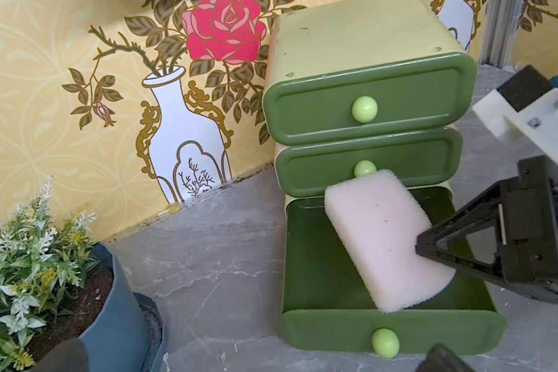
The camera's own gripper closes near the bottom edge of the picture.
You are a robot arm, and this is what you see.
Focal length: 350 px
distance from fingertips to the round light green knob @ (365, 105)?
Answer:
277 mm.
Is the tool tip closer to the green drawer @ (420, 155) or the potted plant @ (24, 284)?
Answer:
The potted plant.
